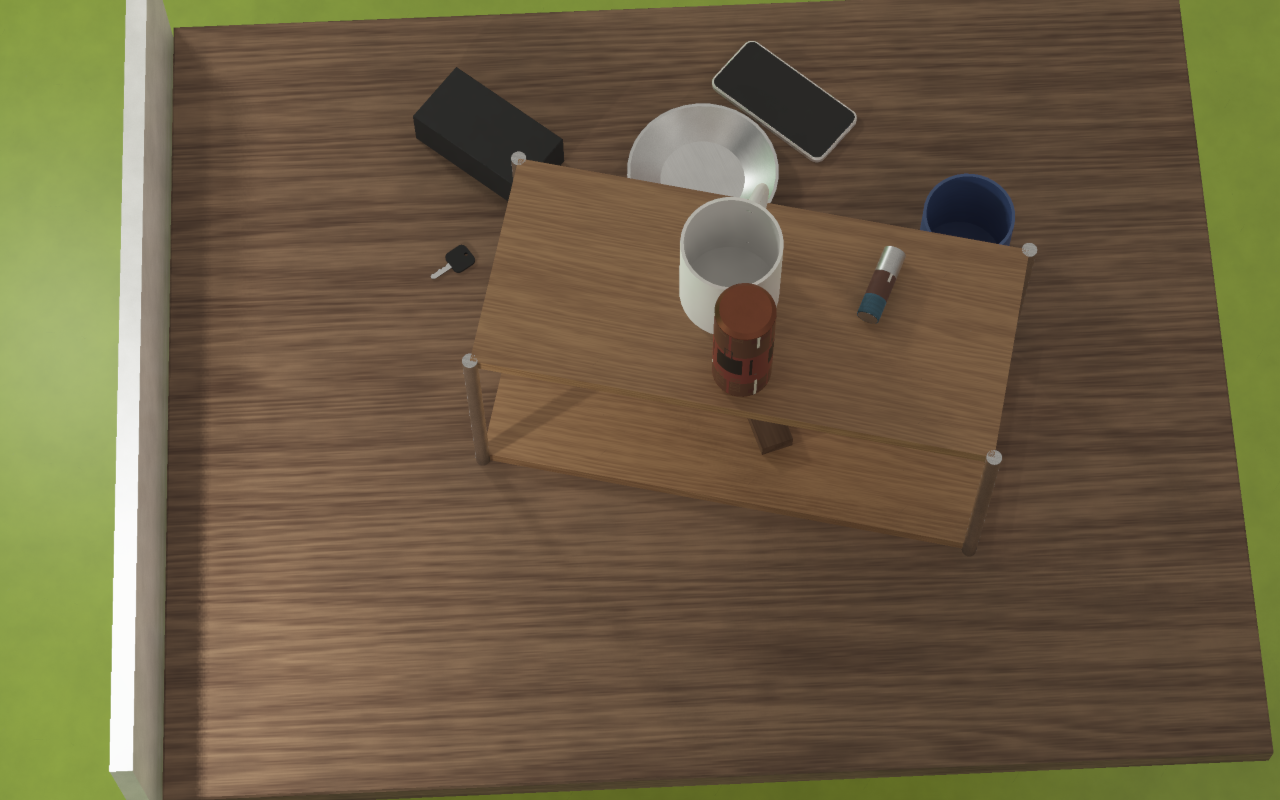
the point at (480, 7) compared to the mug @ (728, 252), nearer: mug @ (728, 252)
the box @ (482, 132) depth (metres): 3.10
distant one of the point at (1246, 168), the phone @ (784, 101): point at (1246, 168)
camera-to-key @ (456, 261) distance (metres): 3.10
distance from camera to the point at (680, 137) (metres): 3.14
